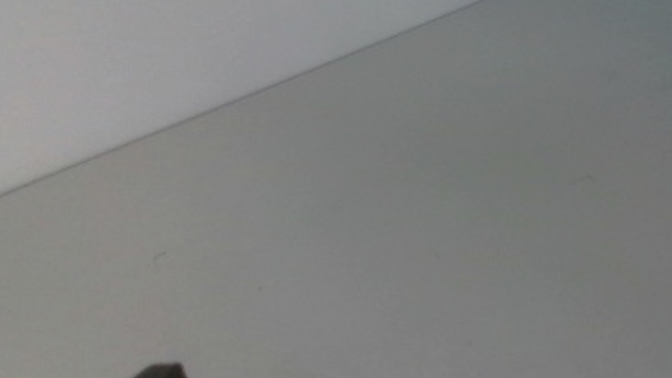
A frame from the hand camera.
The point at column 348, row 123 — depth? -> 612 mm
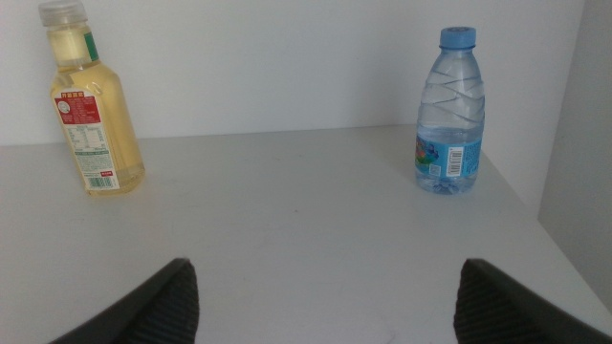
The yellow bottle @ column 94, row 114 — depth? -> 452 mm
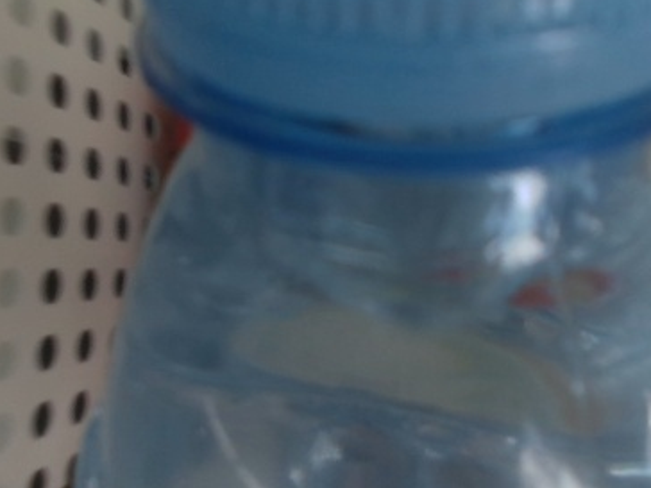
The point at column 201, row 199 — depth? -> 286 mm
